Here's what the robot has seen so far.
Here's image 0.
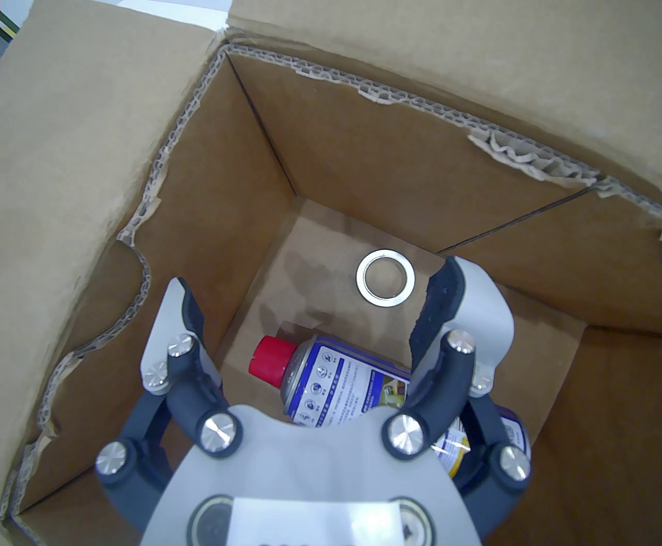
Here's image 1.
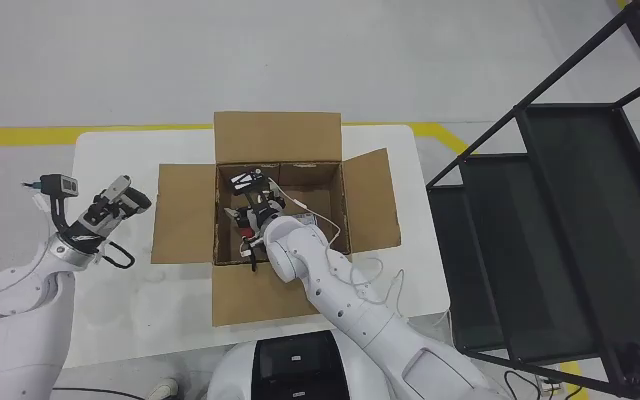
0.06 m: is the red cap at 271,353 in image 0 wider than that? No
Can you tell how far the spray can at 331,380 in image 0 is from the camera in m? Around 0.159 m
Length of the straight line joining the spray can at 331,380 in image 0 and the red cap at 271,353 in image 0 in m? Around 0.050 m
